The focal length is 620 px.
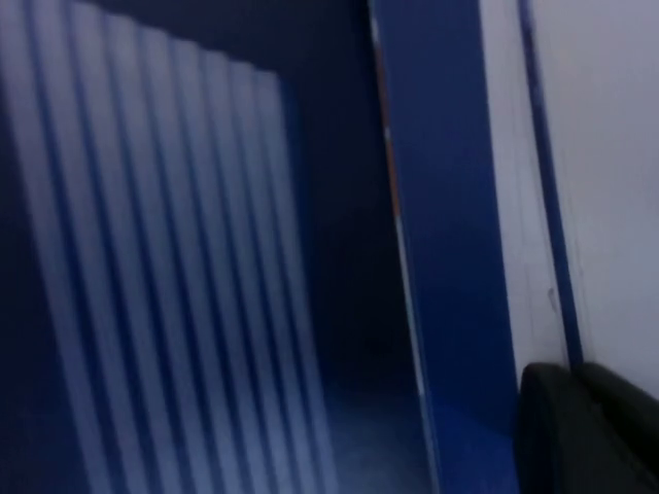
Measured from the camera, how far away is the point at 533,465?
0.102 m

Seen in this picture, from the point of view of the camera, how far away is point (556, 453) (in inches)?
3.26

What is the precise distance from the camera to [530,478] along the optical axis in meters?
0.104

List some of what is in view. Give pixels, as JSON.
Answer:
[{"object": "blue striped cover", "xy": [207, 258]}]

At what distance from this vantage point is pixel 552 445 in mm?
87

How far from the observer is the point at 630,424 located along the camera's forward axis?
0.297 feet

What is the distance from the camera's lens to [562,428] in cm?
8.7
